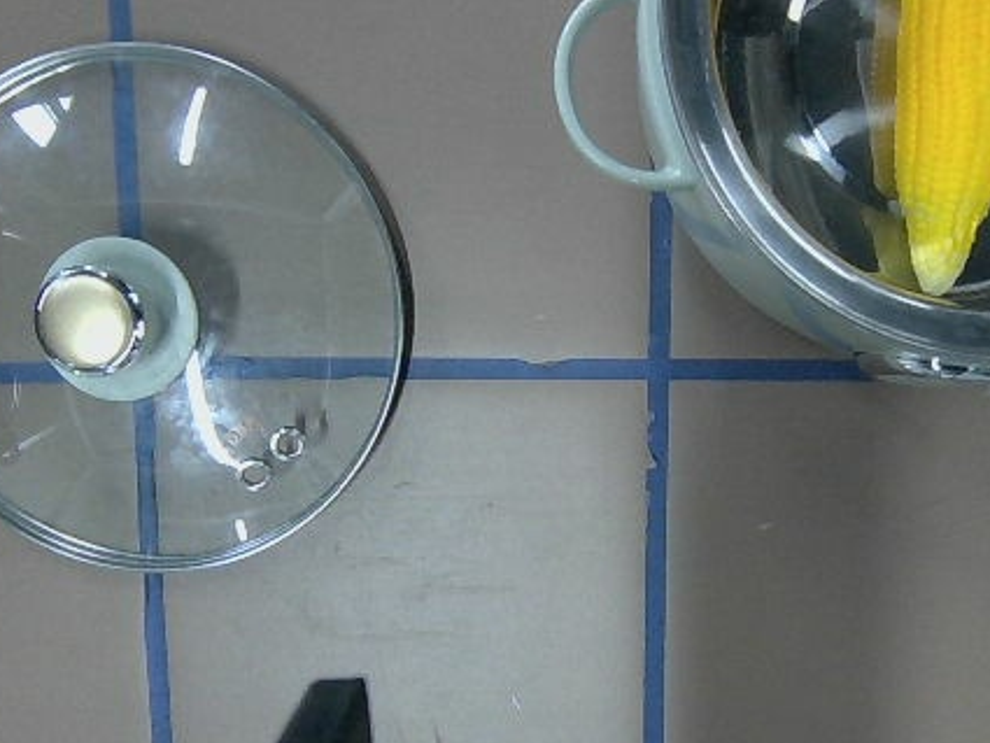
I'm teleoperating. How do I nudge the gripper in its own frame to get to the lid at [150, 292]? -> 20.9 cm left, 3.9 cm up, 29.4 cm forward
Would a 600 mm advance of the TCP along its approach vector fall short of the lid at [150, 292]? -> no
